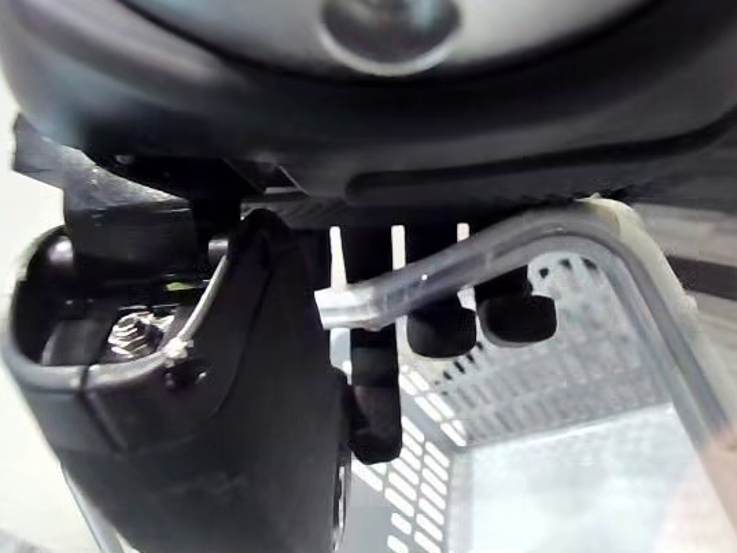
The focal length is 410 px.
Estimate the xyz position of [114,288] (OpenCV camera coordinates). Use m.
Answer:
(-0.038, 0.002, 0.062)

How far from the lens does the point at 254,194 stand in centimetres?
7.1

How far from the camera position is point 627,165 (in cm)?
6.3

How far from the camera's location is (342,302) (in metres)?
0.107

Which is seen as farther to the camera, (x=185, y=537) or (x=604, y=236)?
(x=604, y=236)

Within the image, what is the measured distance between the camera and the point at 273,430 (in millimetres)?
66

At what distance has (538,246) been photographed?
0.099 meters

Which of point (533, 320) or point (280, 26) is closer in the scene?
point (280, 26)

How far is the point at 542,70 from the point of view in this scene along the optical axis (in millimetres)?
49

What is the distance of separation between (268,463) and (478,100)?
5.9cm

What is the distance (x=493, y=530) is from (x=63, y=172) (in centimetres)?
42.1

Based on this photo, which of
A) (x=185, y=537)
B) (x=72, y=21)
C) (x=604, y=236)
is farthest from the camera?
(x=604, y=236)

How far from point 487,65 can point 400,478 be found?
1.192 feet

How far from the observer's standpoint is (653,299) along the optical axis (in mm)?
105

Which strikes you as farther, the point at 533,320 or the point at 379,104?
the point at 533,320

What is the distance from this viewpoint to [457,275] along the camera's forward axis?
0.102 m

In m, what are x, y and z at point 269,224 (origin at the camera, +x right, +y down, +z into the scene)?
(-0.017, -0.009, 0.069)

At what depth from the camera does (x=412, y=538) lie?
0.356m

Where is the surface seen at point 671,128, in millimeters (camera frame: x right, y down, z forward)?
(41, -20, 58)

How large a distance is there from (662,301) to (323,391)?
0.085 metres

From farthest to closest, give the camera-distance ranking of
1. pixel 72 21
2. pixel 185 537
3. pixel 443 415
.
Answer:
pixel 443 415 > pixel 185 537 > pixel 72 21

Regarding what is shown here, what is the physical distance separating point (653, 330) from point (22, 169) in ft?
0.439

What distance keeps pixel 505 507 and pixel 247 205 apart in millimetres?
401
